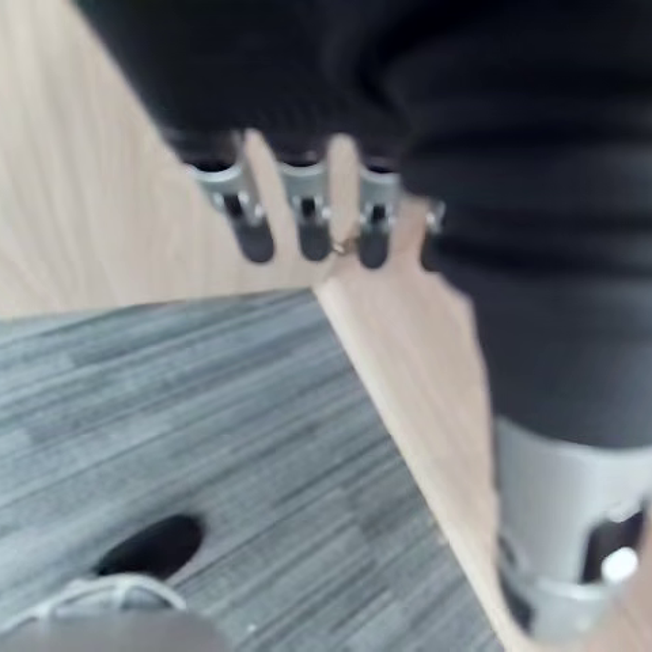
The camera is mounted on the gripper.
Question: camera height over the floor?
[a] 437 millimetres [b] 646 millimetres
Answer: [b]

